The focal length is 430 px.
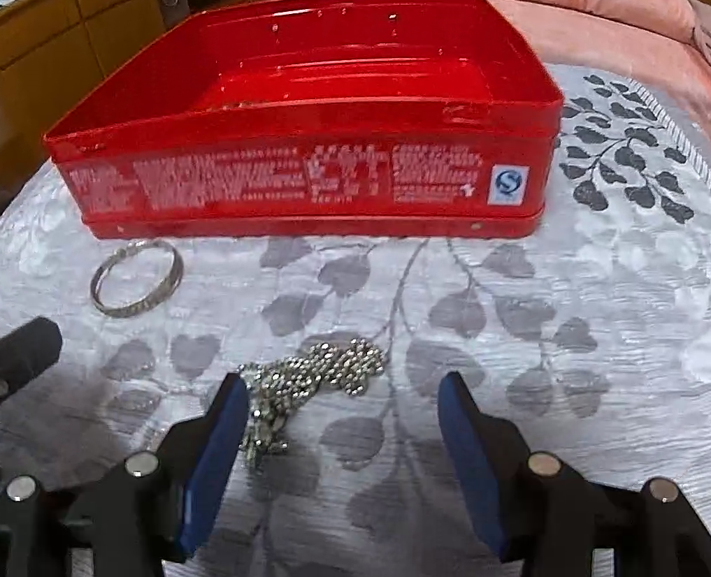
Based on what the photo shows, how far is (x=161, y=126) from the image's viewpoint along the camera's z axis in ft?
0.50

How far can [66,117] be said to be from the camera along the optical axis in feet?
0.59

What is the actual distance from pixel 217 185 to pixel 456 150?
10.1 centimetres

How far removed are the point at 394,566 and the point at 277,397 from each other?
6.9cm

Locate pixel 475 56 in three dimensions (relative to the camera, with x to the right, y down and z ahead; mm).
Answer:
(101, -193, 313)

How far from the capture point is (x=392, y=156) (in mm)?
159

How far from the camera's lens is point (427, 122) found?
14.6cm

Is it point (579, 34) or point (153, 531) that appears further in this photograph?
point (579, 34)

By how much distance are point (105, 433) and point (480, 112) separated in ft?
0.60

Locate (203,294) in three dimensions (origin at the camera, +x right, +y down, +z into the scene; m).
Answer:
(-0.066, 0.003, 0.179)

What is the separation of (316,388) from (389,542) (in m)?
0.06

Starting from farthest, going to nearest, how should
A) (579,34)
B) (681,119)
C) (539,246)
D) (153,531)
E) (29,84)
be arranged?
(29,84) > (579,34) > (681,119) > (539,246) > (153,531)

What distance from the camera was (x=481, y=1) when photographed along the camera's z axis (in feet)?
0.85

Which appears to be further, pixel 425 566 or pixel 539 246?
pixel 539 246

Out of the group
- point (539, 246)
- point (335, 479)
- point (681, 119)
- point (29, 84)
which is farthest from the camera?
point (29, 84)

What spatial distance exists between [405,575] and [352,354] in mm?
79

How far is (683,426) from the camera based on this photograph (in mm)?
118

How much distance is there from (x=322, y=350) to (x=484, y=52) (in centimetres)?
27.3

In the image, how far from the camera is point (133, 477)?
0.07m

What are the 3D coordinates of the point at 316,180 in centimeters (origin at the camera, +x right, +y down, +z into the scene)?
(-1.6, -4.4, 17.1)

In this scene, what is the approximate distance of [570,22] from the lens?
59.3 cm

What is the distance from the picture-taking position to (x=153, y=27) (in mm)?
1367

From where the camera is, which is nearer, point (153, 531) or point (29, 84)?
point (153, 531)
